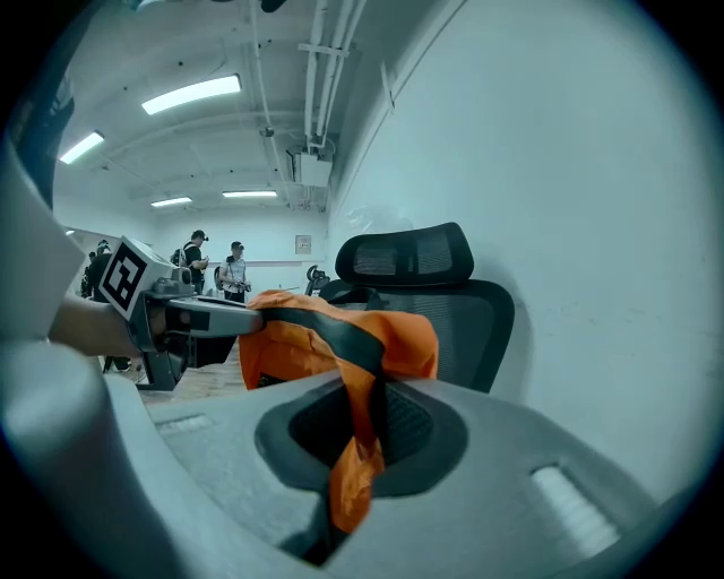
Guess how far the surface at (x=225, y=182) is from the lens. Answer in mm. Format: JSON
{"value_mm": 3189}
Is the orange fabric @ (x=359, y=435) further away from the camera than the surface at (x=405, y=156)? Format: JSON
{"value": false}
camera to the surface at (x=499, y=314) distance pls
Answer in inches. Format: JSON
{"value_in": 12.3}
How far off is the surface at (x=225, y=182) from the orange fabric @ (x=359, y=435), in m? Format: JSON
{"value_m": 5.386}
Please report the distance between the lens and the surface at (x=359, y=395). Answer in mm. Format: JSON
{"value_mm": 88}
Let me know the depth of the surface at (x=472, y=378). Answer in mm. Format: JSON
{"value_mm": 320}
